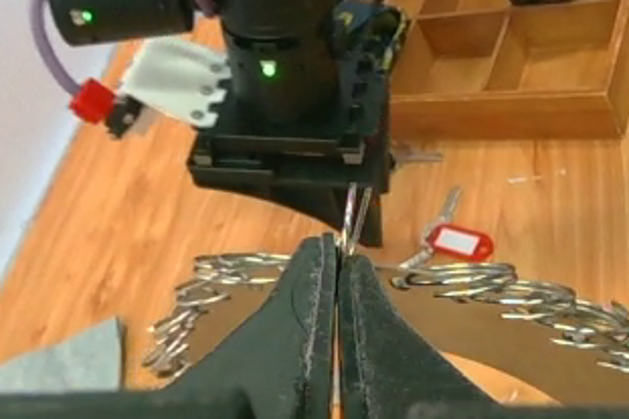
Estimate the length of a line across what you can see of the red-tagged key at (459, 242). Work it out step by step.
Physical size ≈ 4.9 cm
Opposite edges: (429, 233), (493, 252)
Size in pixels = √((493 − 429)² + (252 − 233)²) = 67 px
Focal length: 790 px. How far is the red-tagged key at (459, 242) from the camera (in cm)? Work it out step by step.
Distance = focal length × physical size / size in pixels = 790 × 4.9 / 67 = 57.8 cm
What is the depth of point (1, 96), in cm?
85.0
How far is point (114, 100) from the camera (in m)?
0.436
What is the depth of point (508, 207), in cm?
54.8
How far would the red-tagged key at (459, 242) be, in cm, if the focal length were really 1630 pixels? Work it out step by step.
Distance = focal length × physical size / size in pixels = 1630 × 4.9 / 67 = 119.2 cm
